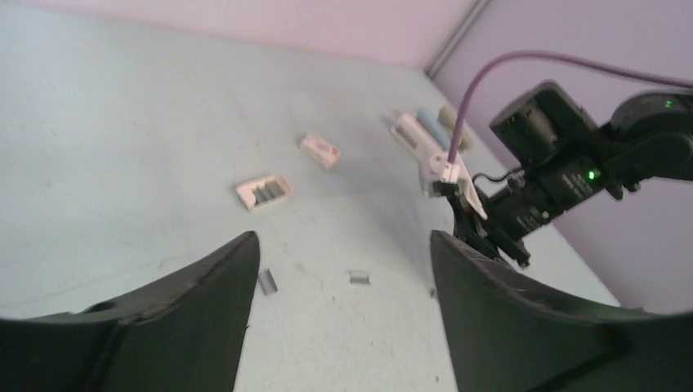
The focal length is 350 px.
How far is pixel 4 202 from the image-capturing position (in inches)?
11.62

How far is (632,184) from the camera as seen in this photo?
1.006 ft

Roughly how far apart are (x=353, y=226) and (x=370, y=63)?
49.7 centimetres

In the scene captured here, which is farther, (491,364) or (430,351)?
(430,351)

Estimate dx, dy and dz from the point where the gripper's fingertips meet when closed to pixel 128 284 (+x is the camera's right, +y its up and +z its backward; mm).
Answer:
(-188, -58, -151)

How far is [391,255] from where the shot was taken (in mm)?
469

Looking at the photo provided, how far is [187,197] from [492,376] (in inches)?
14.28

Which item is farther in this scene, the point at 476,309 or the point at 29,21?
the point at 29,21

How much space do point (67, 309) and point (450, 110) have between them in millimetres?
689

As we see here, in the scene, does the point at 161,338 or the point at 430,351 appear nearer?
the point at 161,338

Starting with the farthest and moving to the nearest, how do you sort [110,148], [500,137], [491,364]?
[110,148], [500,137], [491,364]

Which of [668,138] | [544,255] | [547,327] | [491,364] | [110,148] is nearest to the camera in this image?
[547,327]

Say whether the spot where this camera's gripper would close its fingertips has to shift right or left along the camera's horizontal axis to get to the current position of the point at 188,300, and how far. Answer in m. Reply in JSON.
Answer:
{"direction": "left", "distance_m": 0.036}

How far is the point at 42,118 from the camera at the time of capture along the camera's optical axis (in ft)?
1.168

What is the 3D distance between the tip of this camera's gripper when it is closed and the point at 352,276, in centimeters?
27.9

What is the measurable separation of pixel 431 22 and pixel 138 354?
2.987 ft

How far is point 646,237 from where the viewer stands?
0.675 m

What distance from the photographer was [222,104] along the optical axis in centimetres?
49.6

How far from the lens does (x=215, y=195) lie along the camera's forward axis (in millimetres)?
398

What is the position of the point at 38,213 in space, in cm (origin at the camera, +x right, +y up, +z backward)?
(-26.9, -1.4, -30.1)

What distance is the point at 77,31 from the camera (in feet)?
1.479

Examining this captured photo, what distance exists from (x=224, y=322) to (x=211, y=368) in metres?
0.013

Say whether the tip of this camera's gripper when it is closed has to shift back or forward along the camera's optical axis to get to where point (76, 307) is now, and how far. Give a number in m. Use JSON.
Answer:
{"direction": "forward", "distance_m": 0.124}

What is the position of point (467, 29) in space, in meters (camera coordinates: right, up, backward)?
(0.297, 0.419, -0.873)

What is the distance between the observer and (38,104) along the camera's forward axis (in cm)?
36.5

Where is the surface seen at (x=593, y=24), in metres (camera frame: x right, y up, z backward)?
(0.486, 0.343, -0.689)

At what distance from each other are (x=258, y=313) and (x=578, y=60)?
767mm
